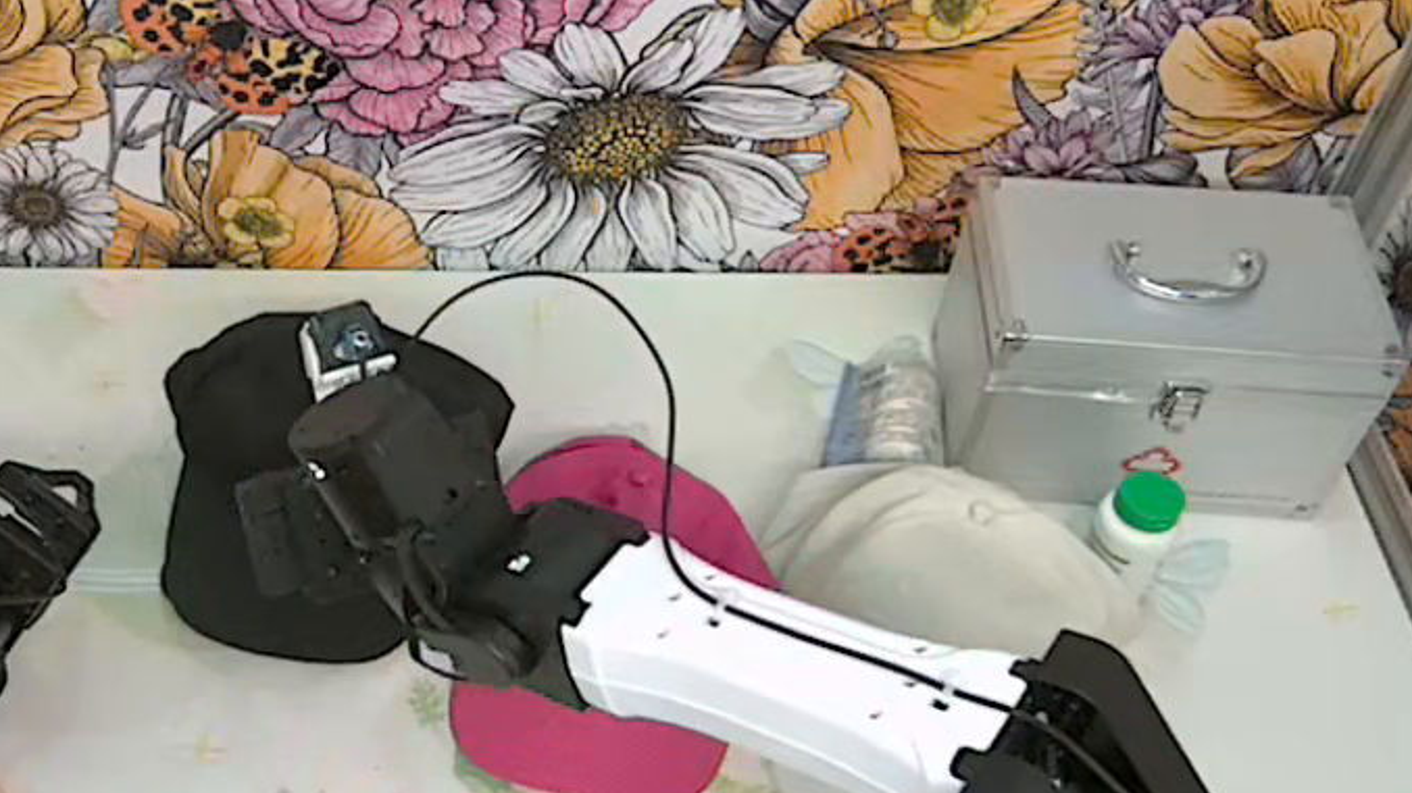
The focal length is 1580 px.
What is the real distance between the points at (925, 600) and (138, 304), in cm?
65.6
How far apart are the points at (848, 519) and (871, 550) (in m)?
0.04
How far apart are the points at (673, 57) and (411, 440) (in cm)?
52.8
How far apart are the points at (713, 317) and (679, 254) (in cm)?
5.7
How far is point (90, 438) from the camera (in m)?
1.14
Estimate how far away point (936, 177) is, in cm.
120.9
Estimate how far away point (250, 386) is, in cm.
102.0
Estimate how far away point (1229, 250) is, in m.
1.03
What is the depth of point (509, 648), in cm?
66.4
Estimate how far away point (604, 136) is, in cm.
117.8
